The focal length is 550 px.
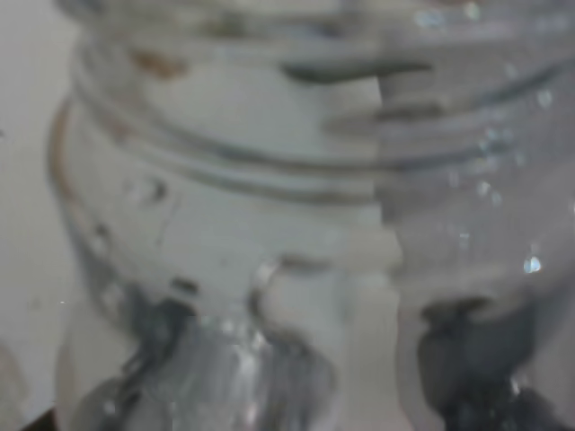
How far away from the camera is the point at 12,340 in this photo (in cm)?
18.3

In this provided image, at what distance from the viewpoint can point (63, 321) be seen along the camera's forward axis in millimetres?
196

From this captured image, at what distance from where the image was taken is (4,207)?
0.184 m

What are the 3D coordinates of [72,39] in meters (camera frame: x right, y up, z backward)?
(-0.082, 0.067, -0.209)

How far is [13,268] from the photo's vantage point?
0.611 ft

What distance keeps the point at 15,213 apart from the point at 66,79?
0.180 ft

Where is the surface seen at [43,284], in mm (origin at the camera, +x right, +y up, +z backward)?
(-86, -24, -193)

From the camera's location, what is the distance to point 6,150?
186 mm

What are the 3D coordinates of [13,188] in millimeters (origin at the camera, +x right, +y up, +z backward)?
(-93, 10, -187)

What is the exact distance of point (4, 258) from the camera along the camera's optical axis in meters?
0.185

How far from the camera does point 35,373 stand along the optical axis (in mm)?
187

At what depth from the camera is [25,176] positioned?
0.190 m

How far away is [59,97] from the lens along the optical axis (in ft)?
0.670

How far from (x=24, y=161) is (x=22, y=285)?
0.140ft
